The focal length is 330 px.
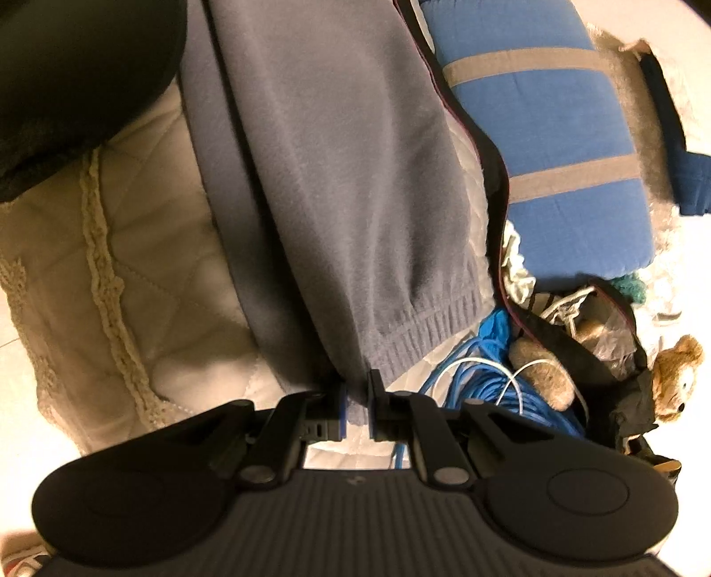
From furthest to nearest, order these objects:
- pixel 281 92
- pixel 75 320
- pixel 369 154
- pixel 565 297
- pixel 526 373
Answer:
pixel 565 297
pixel 526 373
pixel 369 154
pixel 281 92
pixel 75 320

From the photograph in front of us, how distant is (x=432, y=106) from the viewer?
200mm

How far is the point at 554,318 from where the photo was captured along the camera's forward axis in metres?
0.453

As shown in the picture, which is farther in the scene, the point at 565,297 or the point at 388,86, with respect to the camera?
the point at 565,297

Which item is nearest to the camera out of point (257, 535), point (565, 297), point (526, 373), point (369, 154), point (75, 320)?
point (257, 535)

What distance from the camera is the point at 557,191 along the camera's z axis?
440mm

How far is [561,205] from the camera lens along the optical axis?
1.459 feet

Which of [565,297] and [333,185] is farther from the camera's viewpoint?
[565,297]

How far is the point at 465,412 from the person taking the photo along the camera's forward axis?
0.265 ft

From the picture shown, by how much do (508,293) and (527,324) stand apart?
5.7 centimetres

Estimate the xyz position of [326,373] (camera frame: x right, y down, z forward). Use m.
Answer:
(-0.012, 0.033, 0.147)

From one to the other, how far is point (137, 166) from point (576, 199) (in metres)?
0.569

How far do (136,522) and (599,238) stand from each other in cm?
62.1

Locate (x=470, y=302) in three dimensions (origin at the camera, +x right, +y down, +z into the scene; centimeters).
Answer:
(7.9, 0.2, 21.4)

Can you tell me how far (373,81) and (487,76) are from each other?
39.6 cm

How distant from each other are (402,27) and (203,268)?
0.732 feet

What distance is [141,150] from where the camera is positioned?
10.8cm

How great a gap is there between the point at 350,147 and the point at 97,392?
171 mm

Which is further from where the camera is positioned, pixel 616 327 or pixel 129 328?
pixel 616 327

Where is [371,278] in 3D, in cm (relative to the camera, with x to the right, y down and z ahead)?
(1.0, -1.2, 17.8)

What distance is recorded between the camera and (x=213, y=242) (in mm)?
133

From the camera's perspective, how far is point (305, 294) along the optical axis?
128 millimetres

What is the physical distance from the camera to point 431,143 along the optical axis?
7.92 inches
